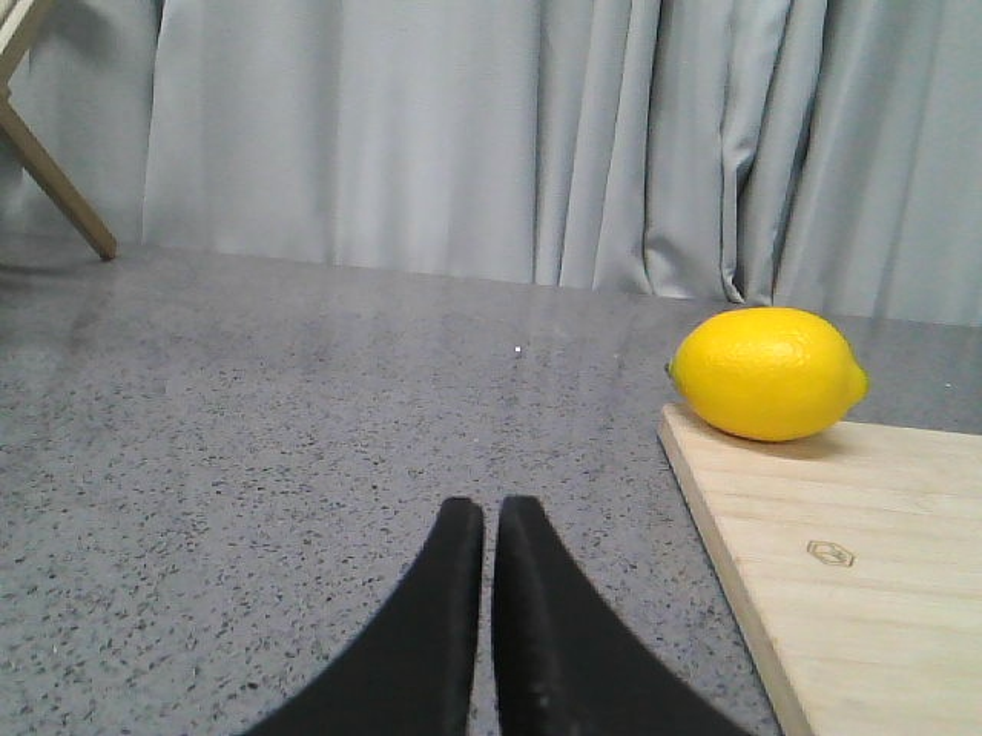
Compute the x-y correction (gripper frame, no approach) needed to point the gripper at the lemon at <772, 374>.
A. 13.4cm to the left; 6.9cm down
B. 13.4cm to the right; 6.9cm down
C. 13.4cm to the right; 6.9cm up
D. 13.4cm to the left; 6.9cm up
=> B
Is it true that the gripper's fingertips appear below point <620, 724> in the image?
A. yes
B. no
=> B
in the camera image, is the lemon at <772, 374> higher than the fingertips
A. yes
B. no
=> A
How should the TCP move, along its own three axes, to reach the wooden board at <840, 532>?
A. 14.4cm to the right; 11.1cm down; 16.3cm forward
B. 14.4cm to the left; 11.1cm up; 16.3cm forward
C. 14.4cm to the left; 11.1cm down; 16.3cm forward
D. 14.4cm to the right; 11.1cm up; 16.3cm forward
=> A
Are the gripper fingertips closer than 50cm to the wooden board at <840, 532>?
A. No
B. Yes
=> B
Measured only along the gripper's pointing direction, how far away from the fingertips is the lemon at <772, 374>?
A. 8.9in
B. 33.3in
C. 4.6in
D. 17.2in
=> A
